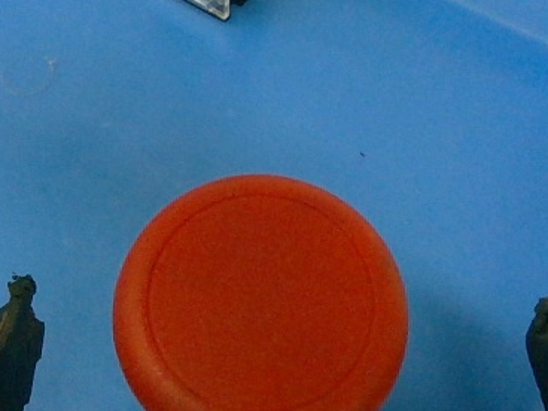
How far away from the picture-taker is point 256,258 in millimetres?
81

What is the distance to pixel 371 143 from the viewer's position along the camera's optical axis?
184mm

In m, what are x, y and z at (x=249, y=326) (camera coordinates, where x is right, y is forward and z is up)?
(-0.003, 0.077, -0.016)

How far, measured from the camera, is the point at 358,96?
0.19 m

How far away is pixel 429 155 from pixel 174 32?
0.09 m

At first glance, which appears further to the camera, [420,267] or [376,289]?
[420,267]

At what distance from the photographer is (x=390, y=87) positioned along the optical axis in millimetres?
195

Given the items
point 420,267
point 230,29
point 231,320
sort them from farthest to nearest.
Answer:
point 230,29 → point 420,267 → point 231,320

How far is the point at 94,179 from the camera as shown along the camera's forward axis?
0.555 feet

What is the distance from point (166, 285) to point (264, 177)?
22 mm

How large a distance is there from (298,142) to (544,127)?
7.9 centimetres

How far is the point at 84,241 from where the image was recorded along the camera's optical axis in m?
0.16

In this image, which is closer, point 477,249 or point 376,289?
point 376,289

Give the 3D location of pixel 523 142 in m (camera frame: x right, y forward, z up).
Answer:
(0.077, 0.189, 0.020)

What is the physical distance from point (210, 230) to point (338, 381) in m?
0.03

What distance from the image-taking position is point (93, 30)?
0.637 feet

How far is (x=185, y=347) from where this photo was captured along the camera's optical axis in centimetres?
7.5

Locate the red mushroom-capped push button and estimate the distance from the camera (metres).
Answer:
(261, 319), 0.078 metres
